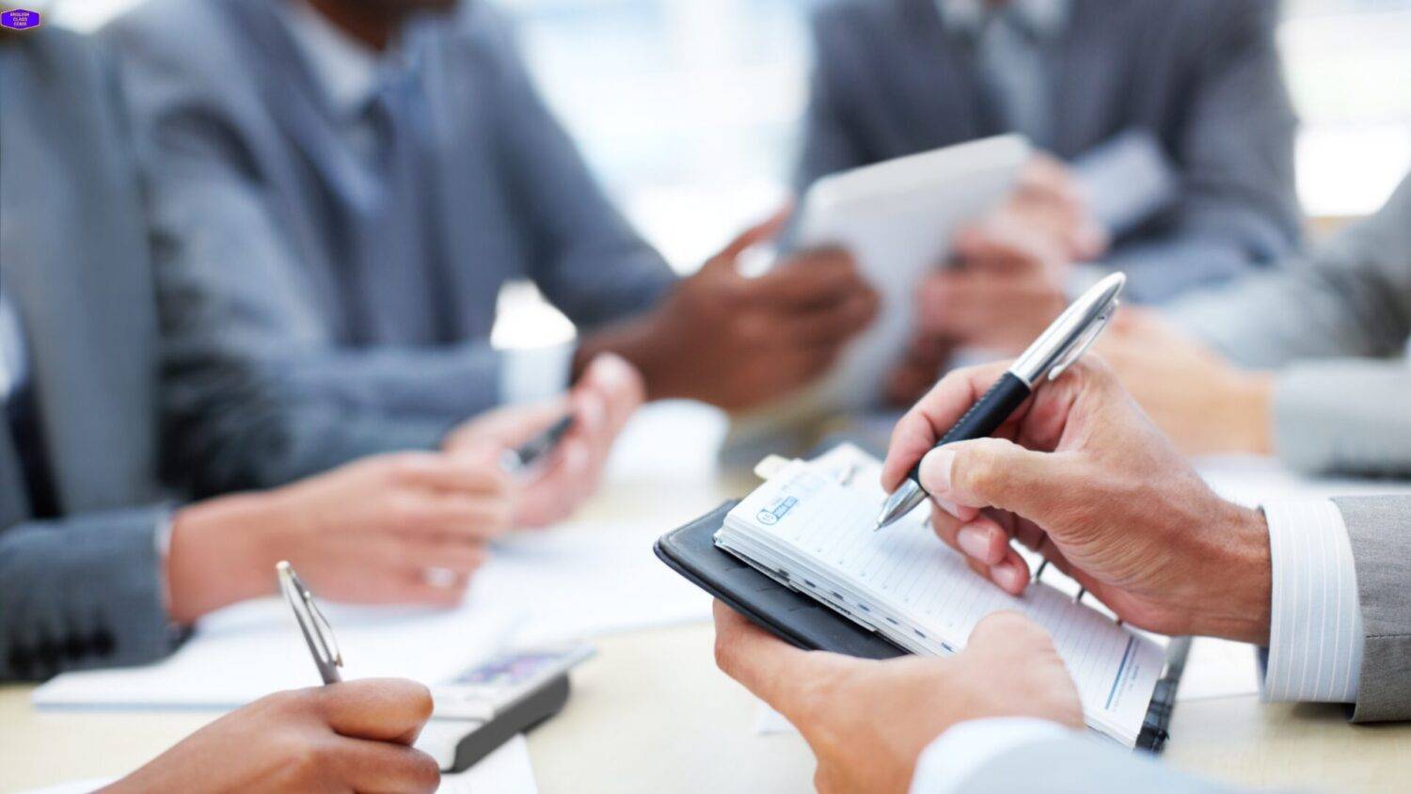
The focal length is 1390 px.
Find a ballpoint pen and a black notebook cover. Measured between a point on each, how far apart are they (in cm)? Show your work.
Ballpoint pen: pixel (1019, 383), depth ≈ 52.5 cm
Black notebook cover: pixel (824, 619), depth ≈ 48.3 cm
Difference in the image plane ≈ 11.3 cm
Depth difference = 52.5 − 48.3 = 4.2 cm
Distance = √(difference in the image plane² + depth difference²) = √(11.3² + 4.2²) = 12.1 cm
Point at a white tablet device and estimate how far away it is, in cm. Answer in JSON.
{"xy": [891, 251], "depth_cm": 90.4}
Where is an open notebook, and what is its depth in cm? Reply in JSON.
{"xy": [923, 584], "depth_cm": 49.6}
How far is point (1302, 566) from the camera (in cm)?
51.2
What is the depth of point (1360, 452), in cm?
76.4
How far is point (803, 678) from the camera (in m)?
0.46
